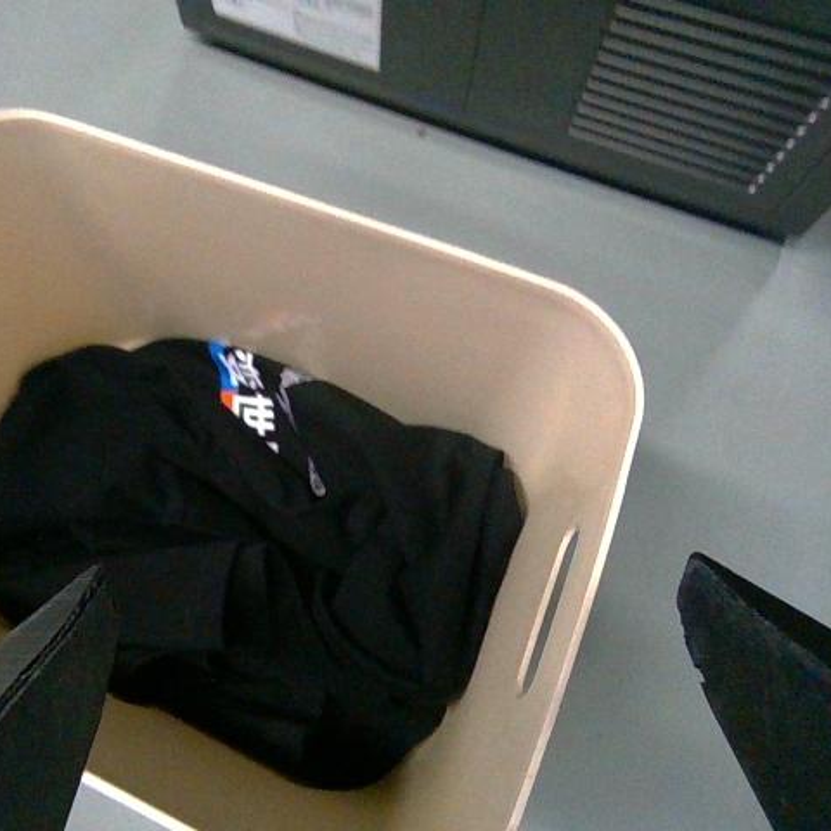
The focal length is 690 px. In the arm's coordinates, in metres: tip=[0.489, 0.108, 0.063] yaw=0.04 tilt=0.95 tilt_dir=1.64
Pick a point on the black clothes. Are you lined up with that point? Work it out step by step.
Black clothes: pixel (238, 572)
Where the gripper would land if lowered straight down: (359, 696)
Gap right in the picture ≈ -0.068 m
Gap up in the picture ≈ 0.064 m
Picture right, in the arm's axes = (cos(yaw), sin(yaw)) = (cos(0.04), sin(0.04)) = (0.999, 0.040)
Picture up, in the arm's axes = (-sin(yaw), cos(yaw)) = (-0.040, 0.999)
Move = gap right * picture right + gap up * picture up = -0.068 * (0.999, 0.040) + 0.064 * (-0.040, 0.999) = (-0.070, 0.061) m
Target = tip + move = (0.489, 0.108) + (-0.070, 0.061) = (0.419, 0.169) m
Distance to move = sqrt((-0.070)^2 + 0.061^2) = 0.093 m
Lined up (within 0.02 m)? 0.093 >= 0.02, so no
